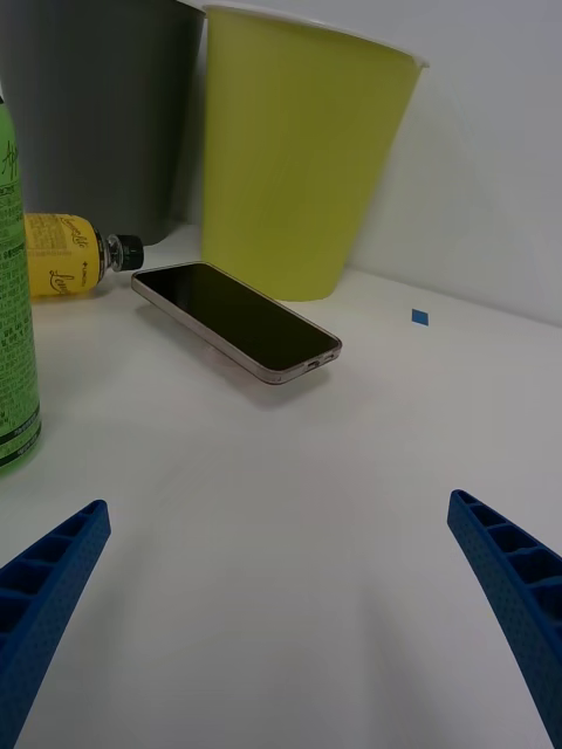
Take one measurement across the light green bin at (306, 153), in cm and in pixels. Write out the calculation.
Physical size ≈ 17.2 cm
Opposite edges: (205, 133), (376, 186)
Size in pixels = √((376 - 205)² + (186 - 133)²) = 179 px
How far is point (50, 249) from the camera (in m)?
0.341
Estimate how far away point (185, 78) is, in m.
0.455
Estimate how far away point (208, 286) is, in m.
0.373
